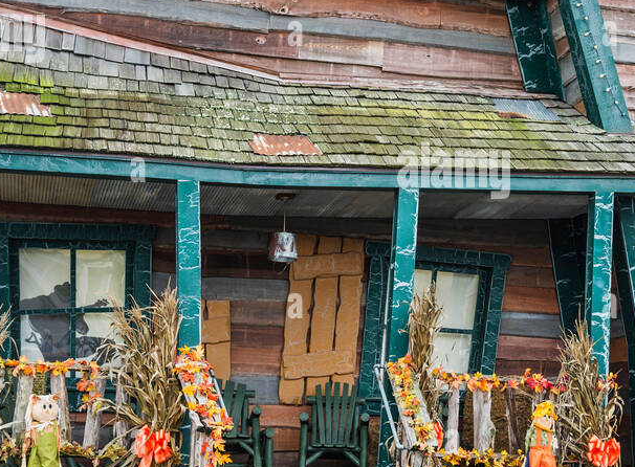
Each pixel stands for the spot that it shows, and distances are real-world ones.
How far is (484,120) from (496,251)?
1626 millimetres

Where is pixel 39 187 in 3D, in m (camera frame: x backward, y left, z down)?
(-10.29, 2.34, -0.39)

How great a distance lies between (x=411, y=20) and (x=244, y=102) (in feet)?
7.31

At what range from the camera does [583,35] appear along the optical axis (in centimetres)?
1069

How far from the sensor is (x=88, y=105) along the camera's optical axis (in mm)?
9904

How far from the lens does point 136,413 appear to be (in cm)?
946

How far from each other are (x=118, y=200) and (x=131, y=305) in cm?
103

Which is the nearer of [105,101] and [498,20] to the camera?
[105,101]

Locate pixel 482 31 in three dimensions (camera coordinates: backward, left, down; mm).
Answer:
(-11799, -1673, -2053)

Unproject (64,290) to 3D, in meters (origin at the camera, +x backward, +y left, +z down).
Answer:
(-11.04, 2.29, 0.52)

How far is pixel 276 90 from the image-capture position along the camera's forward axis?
1073 centimetres

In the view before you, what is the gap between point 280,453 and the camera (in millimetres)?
11077

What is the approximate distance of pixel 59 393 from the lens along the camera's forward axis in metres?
9.70

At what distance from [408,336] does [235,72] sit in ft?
9.96

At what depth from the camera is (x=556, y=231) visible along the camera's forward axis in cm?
1153

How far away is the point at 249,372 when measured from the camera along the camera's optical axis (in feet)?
36.6

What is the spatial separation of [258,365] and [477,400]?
7.15 ft

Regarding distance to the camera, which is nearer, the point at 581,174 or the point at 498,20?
the point at 581,174

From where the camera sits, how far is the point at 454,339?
11591mm

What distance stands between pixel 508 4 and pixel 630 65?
1.61 meters
